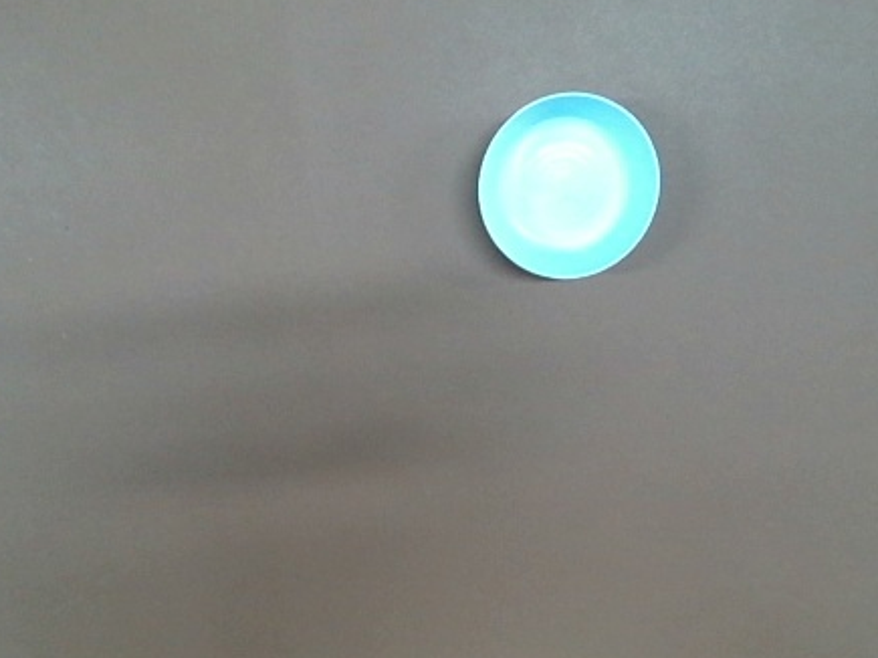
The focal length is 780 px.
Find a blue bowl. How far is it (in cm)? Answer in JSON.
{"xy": [572, 166], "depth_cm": 54.4}
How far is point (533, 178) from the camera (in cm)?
54.9
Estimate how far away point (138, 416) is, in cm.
63.9
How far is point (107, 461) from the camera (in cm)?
65.4
